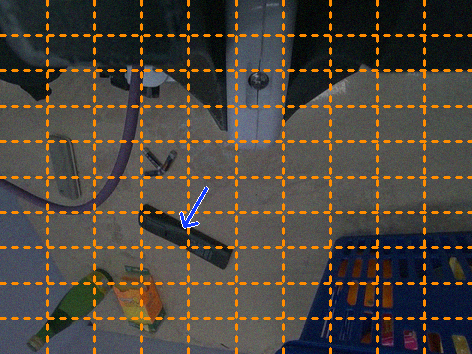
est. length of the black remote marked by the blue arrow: 18.2 centimeters.
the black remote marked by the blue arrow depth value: 50.4 centimeters.
